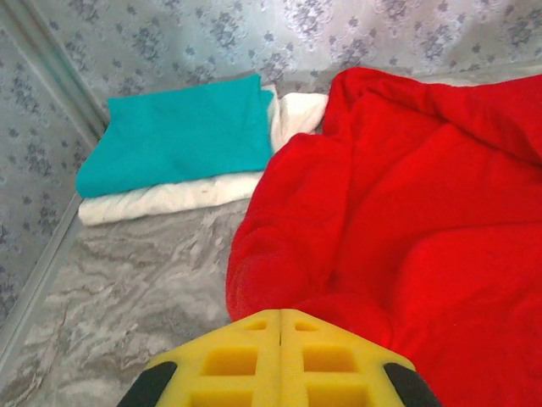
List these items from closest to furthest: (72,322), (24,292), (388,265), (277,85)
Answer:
1. (388,265)
2. (72,322)
3. (24,292)
4. (277,85)

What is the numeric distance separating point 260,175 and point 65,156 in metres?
0.34

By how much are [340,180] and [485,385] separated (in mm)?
193

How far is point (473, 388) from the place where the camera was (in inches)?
8.38

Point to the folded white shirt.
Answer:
(170, 197)

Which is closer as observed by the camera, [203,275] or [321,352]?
[321,352]

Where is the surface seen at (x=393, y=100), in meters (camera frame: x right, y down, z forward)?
(0.152, -0.133, 0.425)

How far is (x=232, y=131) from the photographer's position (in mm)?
392

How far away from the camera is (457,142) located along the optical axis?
36.8 cm

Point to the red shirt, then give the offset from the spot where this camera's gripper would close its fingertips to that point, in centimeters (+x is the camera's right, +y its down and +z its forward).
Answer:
(406,212), offset (12.6, -2.7, 22.7)

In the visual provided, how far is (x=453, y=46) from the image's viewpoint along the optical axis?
1.532 feet

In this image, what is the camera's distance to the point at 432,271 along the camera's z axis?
27.4 cm

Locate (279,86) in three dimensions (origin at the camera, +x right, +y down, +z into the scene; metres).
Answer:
(0.007, -0.183, 0.517)

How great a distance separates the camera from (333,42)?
46.5cm

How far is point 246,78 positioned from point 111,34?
198 mm

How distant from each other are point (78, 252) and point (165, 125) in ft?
0.59

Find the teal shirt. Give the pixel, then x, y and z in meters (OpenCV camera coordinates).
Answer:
[183,127], at (-0.114, -0.095, 0.413)

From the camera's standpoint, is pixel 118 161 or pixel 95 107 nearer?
pixel 118 161

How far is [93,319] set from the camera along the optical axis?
30.9 cm

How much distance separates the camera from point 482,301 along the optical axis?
0.25 metres
